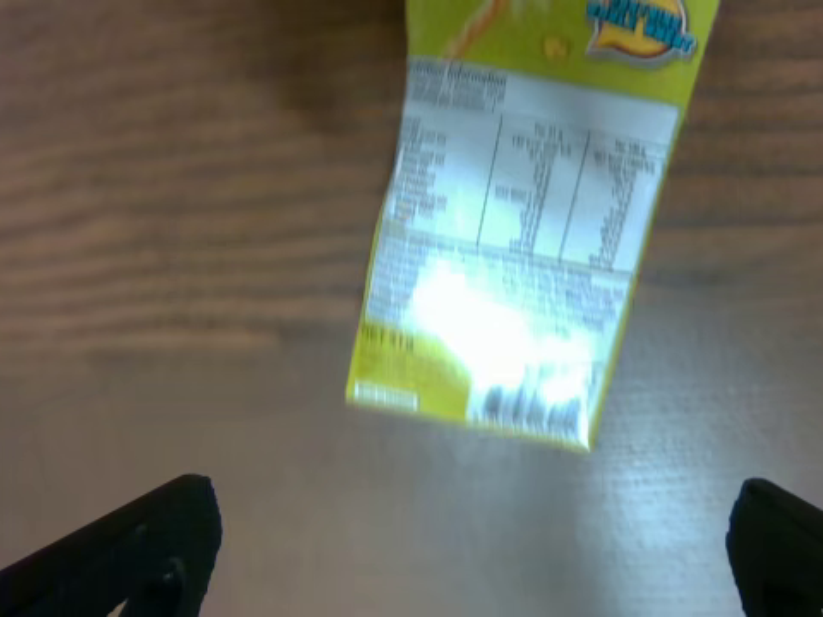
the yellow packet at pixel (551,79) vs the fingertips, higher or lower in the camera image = Higher.
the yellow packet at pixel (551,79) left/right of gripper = Right.
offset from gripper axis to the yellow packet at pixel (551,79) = 2.1 centimetres right, 6.3 centimetres up.
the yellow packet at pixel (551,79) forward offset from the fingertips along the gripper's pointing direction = 7.7 centimetres.
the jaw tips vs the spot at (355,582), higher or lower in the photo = Higher.
